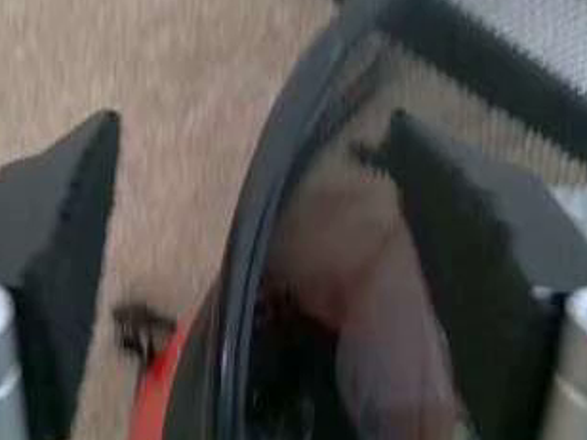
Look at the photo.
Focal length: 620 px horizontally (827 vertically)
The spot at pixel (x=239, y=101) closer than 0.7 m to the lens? yes
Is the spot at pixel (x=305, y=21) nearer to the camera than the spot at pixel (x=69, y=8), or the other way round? the spot at pixel (x=69, y=8)
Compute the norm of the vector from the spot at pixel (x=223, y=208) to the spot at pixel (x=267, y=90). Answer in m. roughly 0.079 m
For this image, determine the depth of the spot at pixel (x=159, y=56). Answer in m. roughly 0.418 m
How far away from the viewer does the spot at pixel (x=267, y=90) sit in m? roughly 0.450 m
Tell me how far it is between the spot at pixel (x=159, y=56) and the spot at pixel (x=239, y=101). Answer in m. roughly 0.062 m
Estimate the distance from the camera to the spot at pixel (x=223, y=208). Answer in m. roughly 0.415 m
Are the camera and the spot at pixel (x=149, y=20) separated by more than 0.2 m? yes
